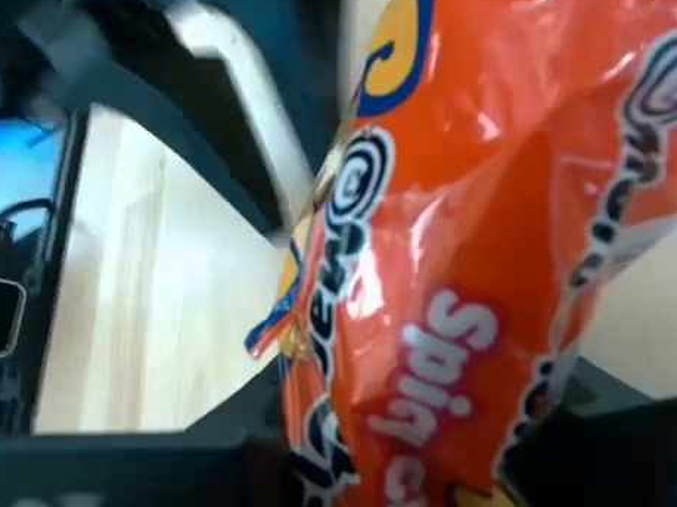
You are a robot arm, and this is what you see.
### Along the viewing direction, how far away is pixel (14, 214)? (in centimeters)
Roughly 31.3 cm.

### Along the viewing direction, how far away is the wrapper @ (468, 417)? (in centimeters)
Roughly 5.4 cm.

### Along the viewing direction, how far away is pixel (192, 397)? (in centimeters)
Roughly 17.7 cm.

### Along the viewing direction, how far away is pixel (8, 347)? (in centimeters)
Roughly 26.2 cm.

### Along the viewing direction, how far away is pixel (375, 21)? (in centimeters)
Roughly 19.5 cm.

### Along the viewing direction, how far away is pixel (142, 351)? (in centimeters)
Roughly 20.1 cm.

